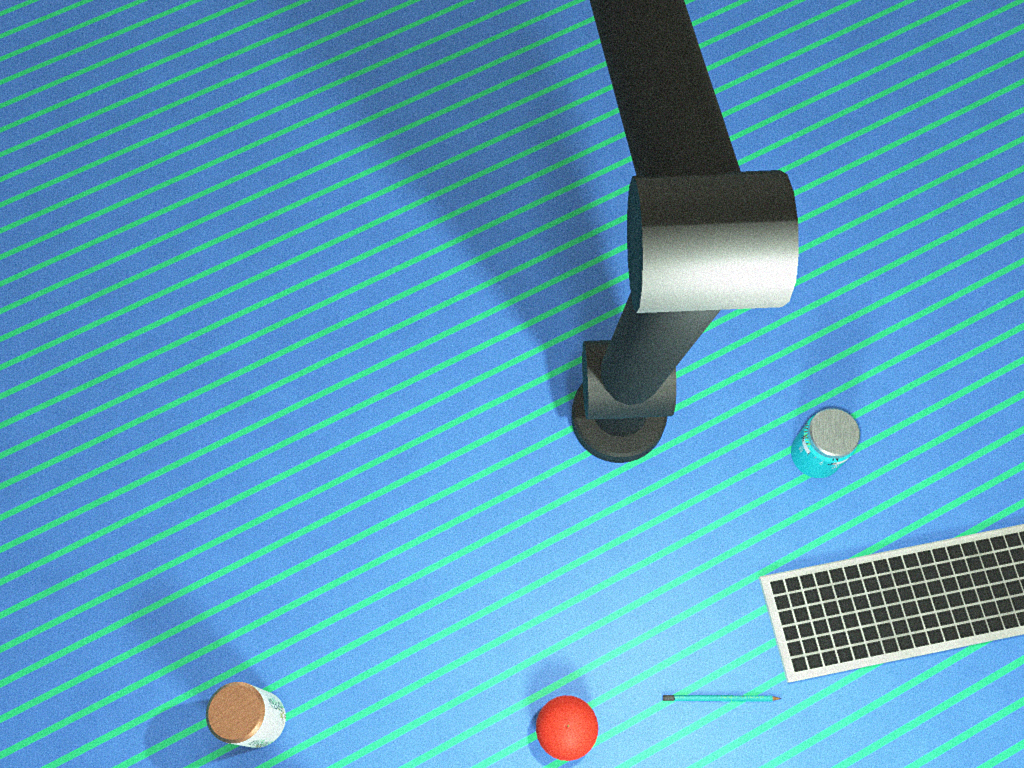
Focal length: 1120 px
(1) Identify whichever of point column 782, row 279 and the keyboard located at column 897, row 603 lies farther from the camera.
Solution: The keyboard located at column 897, row 603
(2) Where along the depth axis is the jar located at column 825, row 443, counting from the camera?
Solution: 4.5 ft
(3) Which is closest to the camera between point column 529, row 174 and the can located at column 245, row 715?
Solution: The can located at column 245, row 715
(4) Which would the camera see as farther away: point column 990, row 599 or point column 581, row 0?
Solution: Point column 581, row 0
(5) Which one is more in the foreground, point column 588, row 37 or the pencil located at column 719, row 698?
Solution: The pencil located at column 719, row 698
(6) please estimate depth for point column 879, row 582
Solution: 4.5 ft
(7) Is point column 851, row 572 out past 2 ft from the camera? Answer yes or no.
Solution: Yes
